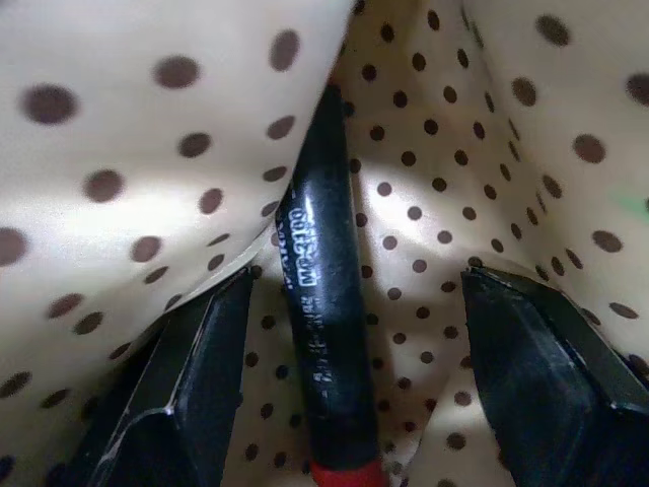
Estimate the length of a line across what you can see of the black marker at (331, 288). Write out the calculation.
Real span ≈ 1.8 cm
Endpoints: (286, 294), (360, 285)
Apparent span = √((360 − 286)² + (294 − 285)²) = 75 px
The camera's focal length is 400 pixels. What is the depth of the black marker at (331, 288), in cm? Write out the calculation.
Depth = focal length × real span / apparent span = 400 × 1.8 / 75 = 9.6 cm
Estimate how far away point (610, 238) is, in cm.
6.2
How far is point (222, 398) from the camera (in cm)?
7.5
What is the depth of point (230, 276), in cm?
8.6
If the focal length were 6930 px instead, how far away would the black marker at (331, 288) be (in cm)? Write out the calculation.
Depth = focal length × real span / apparent span = 6930 × 1.8 / 75 = 166.3 cm
